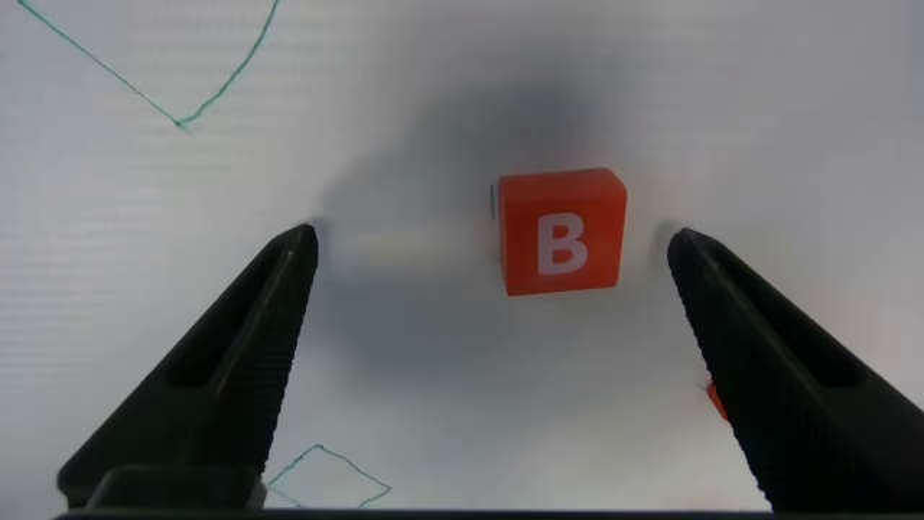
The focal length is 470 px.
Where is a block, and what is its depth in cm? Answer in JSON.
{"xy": [563, 207], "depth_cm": 11.2}
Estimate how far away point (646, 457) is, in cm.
18.9
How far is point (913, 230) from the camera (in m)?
0.138
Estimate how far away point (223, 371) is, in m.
0.076
